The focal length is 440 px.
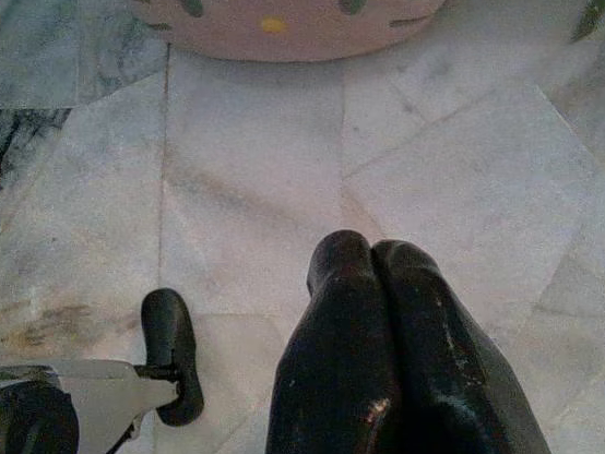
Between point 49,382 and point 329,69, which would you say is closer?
point 49,382

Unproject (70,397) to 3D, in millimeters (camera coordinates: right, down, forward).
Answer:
(-183, 135, 353)

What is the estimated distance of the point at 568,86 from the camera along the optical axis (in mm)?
616

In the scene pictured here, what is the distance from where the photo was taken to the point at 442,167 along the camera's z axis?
629 millimetres

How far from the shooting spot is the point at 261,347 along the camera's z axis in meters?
0.64

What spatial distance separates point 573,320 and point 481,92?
345 mm

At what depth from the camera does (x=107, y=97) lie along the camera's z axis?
2.253 ft

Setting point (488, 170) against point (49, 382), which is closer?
point (49, 382)

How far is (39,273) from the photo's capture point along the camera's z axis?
2.244 ft

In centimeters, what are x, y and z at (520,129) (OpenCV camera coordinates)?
(31.1, -13.9, 62.0)

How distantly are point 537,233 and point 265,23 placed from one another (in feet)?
1.50

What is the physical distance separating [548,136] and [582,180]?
0.08 meters

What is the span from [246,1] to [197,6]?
0.07 meters

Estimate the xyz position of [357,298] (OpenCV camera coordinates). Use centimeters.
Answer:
(0.8, 1.1, 6.7)

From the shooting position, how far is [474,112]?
627 millimetres

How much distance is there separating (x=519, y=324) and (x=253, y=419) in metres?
0.40

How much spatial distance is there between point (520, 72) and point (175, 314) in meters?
0.60

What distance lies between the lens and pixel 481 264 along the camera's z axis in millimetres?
617

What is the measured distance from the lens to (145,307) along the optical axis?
63.9 centimetres

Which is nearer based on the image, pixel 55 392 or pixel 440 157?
pixel 55 392

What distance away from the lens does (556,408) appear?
1.952ft
